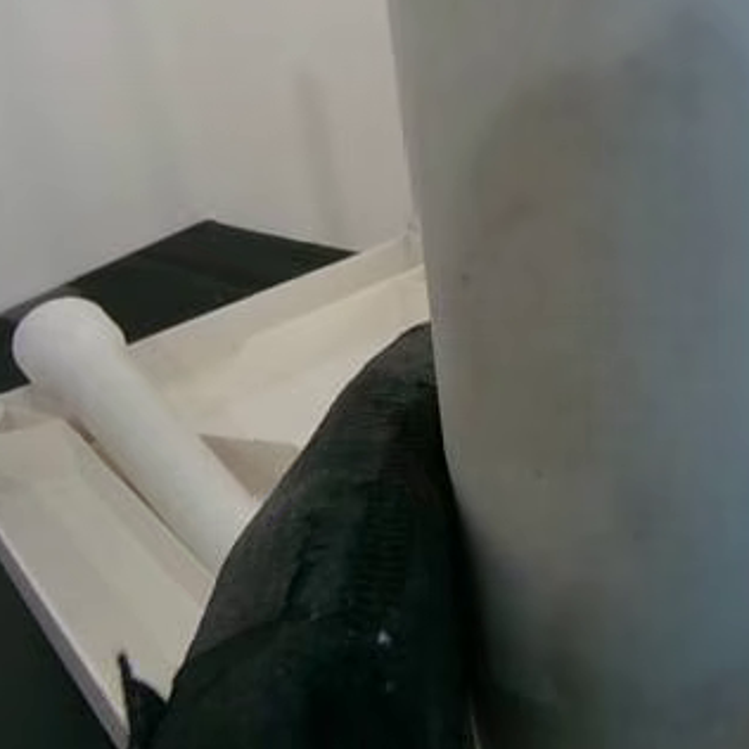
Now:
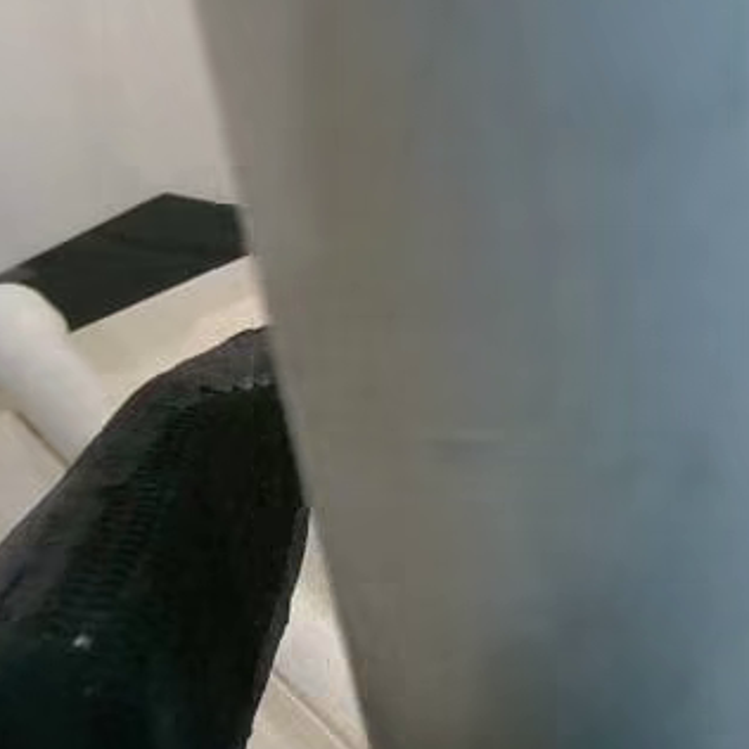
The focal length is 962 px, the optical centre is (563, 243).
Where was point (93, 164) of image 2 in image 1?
[151, 187]
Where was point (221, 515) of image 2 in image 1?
on the gripper
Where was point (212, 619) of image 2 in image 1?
on the gripper
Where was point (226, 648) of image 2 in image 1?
on the gripper
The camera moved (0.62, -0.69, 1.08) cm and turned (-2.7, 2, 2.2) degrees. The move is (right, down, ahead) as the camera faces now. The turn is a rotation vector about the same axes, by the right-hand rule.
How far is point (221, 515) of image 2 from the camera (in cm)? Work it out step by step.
Match in image 1: it moves with the camera, so can't triangulate
Depth ≈ 7.3 cm
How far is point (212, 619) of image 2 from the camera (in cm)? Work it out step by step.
Match in image 1: it moves with the camera, so can't triangulate
Depth ≈ 6.9 cm
